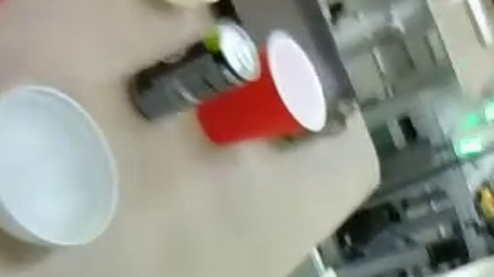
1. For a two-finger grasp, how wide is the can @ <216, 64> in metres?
Approximately 0.044 metres.
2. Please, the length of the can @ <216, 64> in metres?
Approximately 0.121 metres.
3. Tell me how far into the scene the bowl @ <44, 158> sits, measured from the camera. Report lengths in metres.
Approximately 0.470 metres.
